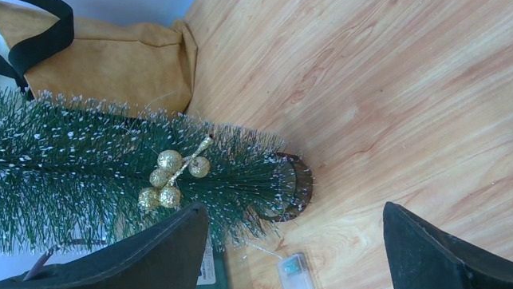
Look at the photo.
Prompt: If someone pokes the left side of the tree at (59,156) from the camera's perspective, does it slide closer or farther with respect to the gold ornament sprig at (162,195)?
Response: closer

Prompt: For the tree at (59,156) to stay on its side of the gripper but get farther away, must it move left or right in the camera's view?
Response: left

